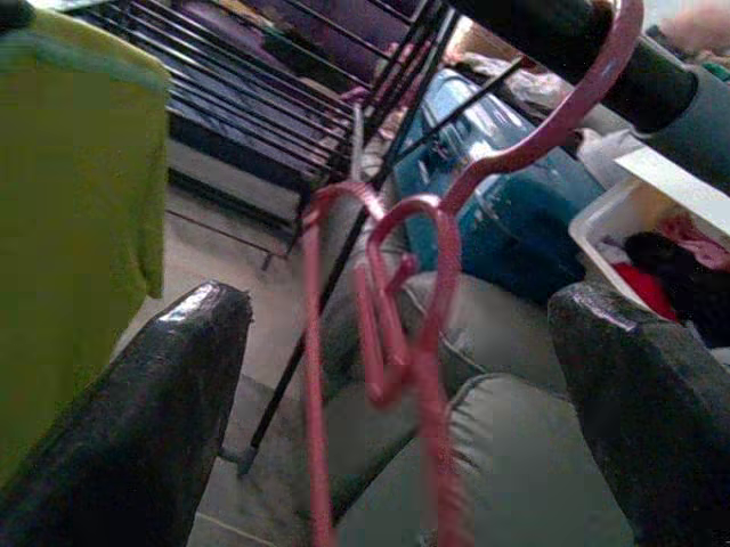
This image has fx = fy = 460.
1. For this image, determine the depth of point (x=665, y=386). Answer in metres.
0.065 meters.
2. Point (x=134, y=350) vs point (x=698, y=279): is the first one farther from the camera? Reply YES or NO.
NO.
3. What's the camera depth reading for point (x=507, y=472), in metres?
0.381 meters.
4. Measure point (x=635, y=171) to point (x=698, y=279), straight line. Answer in metres.
0.146 meters.
5. Which is farther from the spot the photo was taken from, point (x=512, y=219) or point (x=459, y=373)?
Point (x=512, y=219).
6. Give me the depth of point (x=635, y=171). Answer in metres.
0.561 meters.
